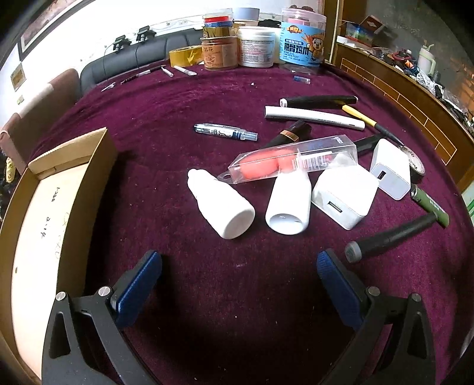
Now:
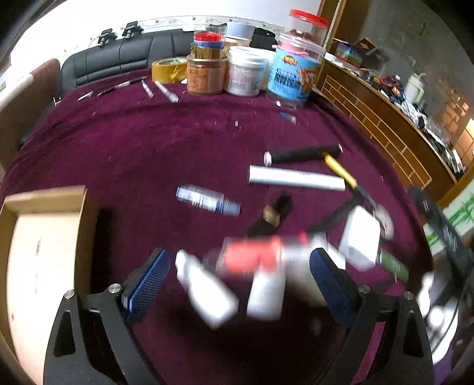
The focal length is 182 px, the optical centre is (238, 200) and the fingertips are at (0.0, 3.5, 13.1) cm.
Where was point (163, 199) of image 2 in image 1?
[181, 137]
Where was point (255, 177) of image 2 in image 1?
[271, 112]
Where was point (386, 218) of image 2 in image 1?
[415, 158]
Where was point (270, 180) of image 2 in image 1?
[287, 115]
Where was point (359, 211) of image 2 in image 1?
[384, 142]
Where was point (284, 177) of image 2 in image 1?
[301, 114]
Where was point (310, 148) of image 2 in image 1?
[326, 96]
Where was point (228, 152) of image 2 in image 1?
[245, 103]
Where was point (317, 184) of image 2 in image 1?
[335, 121]
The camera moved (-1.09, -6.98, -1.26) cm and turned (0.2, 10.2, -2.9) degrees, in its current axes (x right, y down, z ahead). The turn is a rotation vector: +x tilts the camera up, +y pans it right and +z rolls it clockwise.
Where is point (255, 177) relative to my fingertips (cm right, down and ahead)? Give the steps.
Same point in image 1: (271, 112)
Lens distortion: too large to triangulate
Depth by eye ≈ 20.4 cm
Right of the camera = (x − centre x) × depth / focal length = (255 − 238) × 20.4 / 182 = 1.9 cm
Down from the camera = (y − centre y) × depth / focal length = (177 − 200) × 20.4 / 182 = -2.6 cm
From the fingertips = (right, down, depth) − fingertips = (1.9, -2.6, 20.4) − (0.0, 3.5, 13.1) = (1.9, -6.1, 7.3) cm
Between the fingers? no
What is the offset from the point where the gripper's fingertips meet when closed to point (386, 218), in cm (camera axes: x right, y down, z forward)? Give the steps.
Same point in image 1: (415, 158)
Lens distortion: too large to triangulate
Depth by eye ≈ 20.6 cm
Right of the camera ≈ 22.5 cm
Down from the camera ≈ 2.8 cm
From the fingertips = (right, down, depth) − fingertips = (22.5, 2.8, 20.6) − (0.0, 3.5, 13.1) = (22.5, -0.7, 7.5) cm
Between the fingers? no
